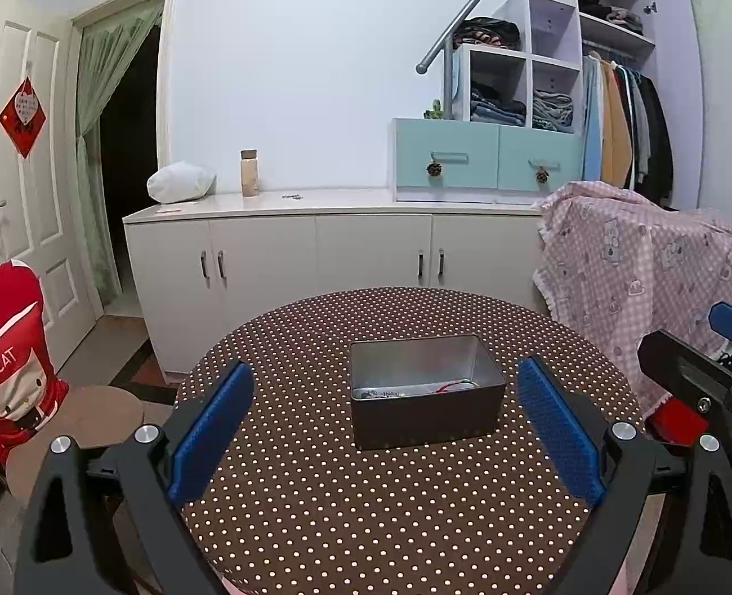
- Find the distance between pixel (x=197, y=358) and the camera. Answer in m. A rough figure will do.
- Along the camera's viewing axis, pixel (x=197, y=358) is 1.31 metres out.
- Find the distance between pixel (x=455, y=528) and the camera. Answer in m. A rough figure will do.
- Along the camera's viewing axis, pixel (x=455, y=528) is 0.23 metres out.
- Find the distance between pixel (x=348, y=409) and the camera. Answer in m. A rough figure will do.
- Along the camera's viewing axis, pixel (x=348, y=409) is 0.36 metres out.
